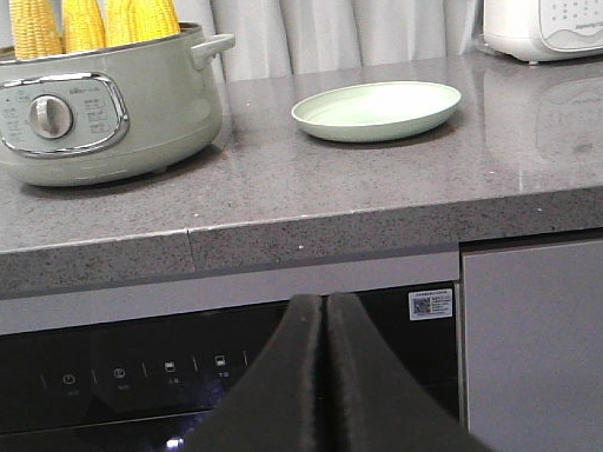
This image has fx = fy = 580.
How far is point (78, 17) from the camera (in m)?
0.69
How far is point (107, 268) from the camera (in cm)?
49.4
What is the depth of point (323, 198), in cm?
51.3
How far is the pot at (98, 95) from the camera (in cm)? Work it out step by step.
True span ~ 12.3 cm
Edge pixels: (92, 51), (110, 179)
Apparent span = sqrt((110 - 92)**2 + (179 - 51)**2) = 129 px
Distance from the camera = focal length * true span / apparent span = 580 * 12.3 / 129 = 55.3 cm
